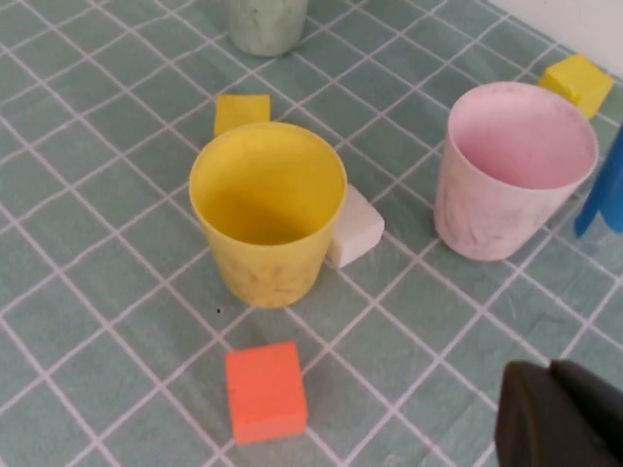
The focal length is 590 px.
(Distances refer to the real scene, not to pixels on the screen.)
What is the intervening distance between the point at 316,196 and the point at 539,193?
0.116 meters

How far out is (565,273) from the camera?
376mm

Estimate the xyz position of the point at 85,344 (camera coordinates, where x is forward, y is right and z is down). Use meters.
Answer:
(0.332, -0.122, 0.058)

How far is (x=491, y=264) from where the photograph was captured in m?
0.377

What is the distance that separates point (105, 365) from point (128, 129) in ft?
0.584

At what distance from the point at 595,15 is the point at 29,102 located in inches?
17.29

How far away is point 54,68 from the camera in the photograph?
0.453m

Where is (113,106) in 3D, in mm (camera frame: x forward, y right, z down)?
(435, -140, -99)

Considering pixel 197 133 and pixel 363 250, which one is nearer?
pixel 363 250

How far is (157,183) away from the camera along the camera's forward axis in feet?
1.306

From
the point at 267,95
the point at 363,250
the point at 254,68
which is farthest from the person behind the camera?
the point at 254,68

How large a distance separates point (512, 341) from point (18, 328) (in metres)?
0.285

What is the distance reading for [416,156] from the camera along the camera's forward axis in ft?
1.391

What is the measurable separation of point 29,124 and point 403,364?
1.006 ft

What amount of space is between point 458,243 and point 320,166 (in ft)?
0.362

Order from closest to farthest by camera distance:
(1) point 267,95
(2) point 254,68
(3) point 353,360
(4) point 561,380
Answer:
(4) point 561,380, (3) point 353,360, (1) point 267,95, (2) point 254,68

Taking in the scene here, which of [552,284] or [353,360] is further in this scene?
[552,284]

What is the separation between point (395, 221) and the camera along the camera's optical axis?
391mm

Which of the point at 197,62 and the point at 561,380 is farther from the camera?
the point at 197,62

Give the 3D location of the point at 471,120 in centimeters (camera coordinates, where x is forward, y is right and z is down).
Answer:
(35.6, 10.1, -7.3)

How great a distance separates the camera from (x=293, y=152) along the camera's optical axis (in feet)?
1.040

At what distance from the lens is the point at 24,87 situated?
44.1 cm

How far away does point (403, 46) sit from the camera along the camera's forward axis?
1.605ft
